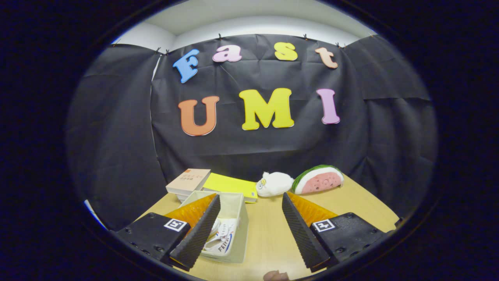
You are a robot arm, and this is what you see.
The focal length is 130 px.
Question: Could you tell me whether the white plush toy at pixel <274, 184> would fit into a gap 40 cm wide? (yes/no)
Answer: yes

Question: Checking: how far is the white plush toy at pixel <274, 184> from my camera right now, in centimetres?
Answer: 55.3 cm

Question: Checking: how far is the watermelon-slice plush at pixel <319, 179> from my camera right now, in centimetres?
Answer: 53.1 cm

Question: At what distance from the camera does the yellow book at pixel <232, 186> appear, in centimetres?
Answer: 56.8 cm

